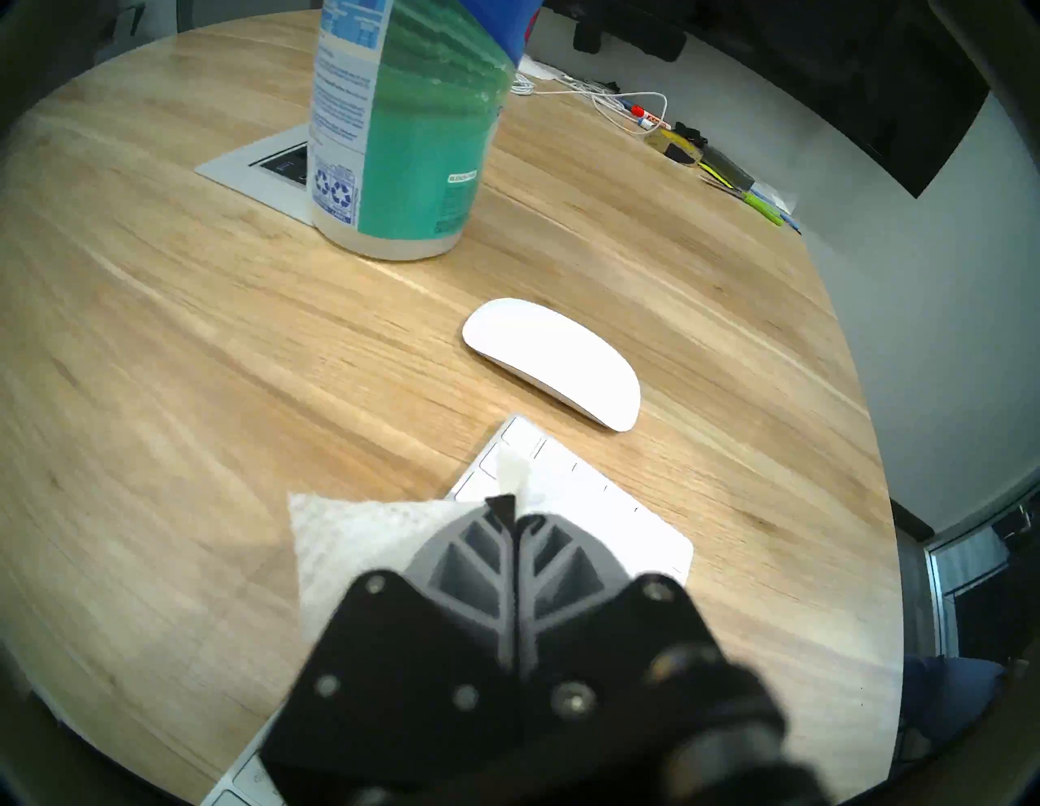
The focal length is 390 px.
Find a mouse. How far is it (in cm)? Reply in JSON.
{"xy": [525, 337], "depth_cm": 22.1}
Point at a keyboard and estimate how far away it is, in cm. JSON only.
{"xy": [644, 544], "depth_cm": 18.3}
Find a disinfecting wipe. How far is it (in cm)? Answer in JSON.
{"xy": [413, 76], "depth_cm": 15.8}
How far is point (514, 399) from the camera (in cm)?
21.3
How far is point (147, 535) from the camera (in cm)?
11.8
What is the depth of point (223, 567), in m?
0.12
